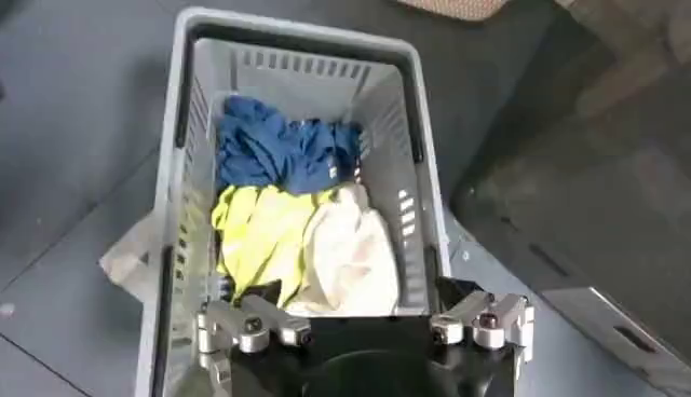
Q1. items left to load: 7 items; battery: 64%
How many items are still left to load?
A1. 7 items

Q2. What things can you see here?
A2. A grey basket, blue, yellow-green and off-white fabrics, a black and silver gripper, a grey floor and a dark glossy object on the right.

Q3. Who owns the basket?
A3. Can't tell from the photo.

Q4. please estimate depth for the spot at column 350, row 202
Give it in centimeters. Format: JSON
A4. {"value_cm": 54.0}

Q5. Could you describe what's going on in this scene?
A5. A camera looks down past a black and silver gripper at a plastic basket standing on a grey floor. Inside the basket are crumpled pieces of fabric in blue, bright yellow-green and off-white. A dark, shiny surface takes up much of the right side.

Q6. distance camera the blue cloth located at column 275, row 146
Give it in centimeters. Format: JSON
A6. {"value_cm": 53.5}

